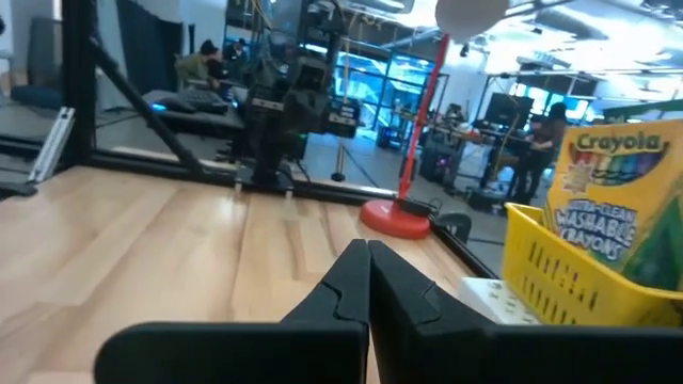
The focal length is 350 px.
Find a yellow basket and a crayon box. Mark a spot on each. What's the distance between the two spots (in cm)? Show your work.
Yellow basket: at (574, 292), depth ≈ 18.8 cm
Crayon box: at (613, 212), depth ≈ 18.0 cm
Gap in the image plane ≈ 4.7 cm
Depth gap = 18.8 − 18.0 = 0.8 cm
Distance = √(gap in the image plane² + depth gap²) = √(4.7² + 0.8²) = 4.8 cm
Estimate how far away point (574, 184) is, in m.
0.210
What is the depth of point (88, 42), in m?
0.614
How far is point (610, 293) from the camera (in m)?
0.164
